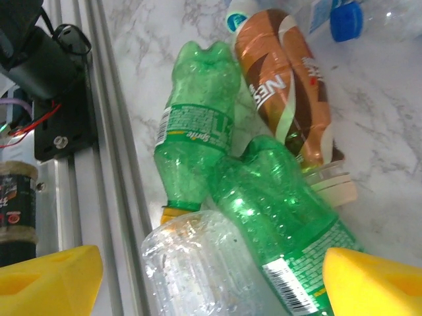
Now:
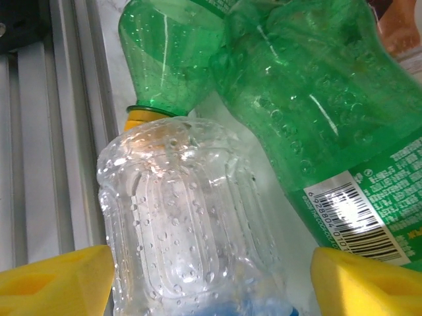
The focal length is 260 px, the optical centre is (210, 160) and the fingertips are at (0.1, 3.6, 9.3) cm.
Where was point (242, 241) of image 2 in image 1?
[226, 284]
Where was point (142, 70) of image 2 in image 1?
[171, 183]
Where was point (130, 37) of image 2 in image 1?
[164, 164]
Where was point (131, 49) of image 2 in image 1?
[164, 170]
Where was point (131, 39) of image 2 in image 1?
[164, 165]
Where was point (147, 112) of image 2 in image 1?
[175, 210]
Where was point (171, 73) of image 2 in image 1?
[189, 184]
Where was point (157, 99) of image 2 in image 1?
[181, 201]
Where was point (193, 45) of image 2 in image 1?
[202, 165]
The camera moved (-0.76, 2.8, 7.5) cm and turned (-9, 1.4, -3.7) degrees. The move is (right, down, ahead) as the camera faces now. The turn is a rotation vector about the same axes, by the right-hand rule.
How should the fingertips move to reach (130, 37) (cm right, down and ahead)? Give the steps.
In image 1: (164, 164)
Lens distortion: small
With the camera's turn undone = (164, 164) rotated by (9, -1.4, 3.7) degrees = (158, 120)
Parallax in y = 120 − 37 = 83 px
Pixels from centre = 120 − 160 = -40 px
Depth = (focal length × move down − pixels from centre × move ahead) / parallax = (260 × 2.8 − (-40) × 7.5) / 83 = (728 − (-300)) / 83 = 1028 / 83 = 12.4 cm
Right of the camera = (x − centre x) × depth / focal length = (130 − 210) × 12.4 / 260 = -3.8 cm
Down from the camera = (y − centre y) × depth / focal length = (37 − 160) × 12.4 / 260 = -5.9 cm
From the fingertips = (right, down, depth) − fingertips = (-3.8, -5.9, 12.4) − (0.1, 3.6, 9.3) = (-3.9, -9.5, 3.1) cm
Between the fingers? no
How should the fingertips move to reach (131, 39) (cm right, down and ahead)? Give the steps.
In image 1: (164, 165)
Lens distortion: small
With the camera's turn undone = (164, 165) rotated by (9, -1.4, 3.7) degrees = (158, 121)
Parallax in y = 121 − 39 = 82 px
Pixels from centre = 121 − 160 = -39 px
Depth = (focal length × move down − pixels from centre × move ahead) / parallax = (260 × 2.8 − (-39) × 7.5) / 82 = (728 − (-292.5)) / 82 = 1020.5 / 82 = 12.4 cm
Right of the camera = (x − centre x) × depth / focal length = (131 − 210) × 12.4 / 260 = -3.8 cm
Down from the camera = (y − centre y) × depth / focal length = (39 − 160) × 12.4 / 260 = -5.8 cm
From the fingertips = (right, down, depth) − fingertips = (-3.8, -5.8, 12.4) − (0.1, 3.6, 9.3) = (-3.9, -9.4, 3.1) cm
Between the fingers? no
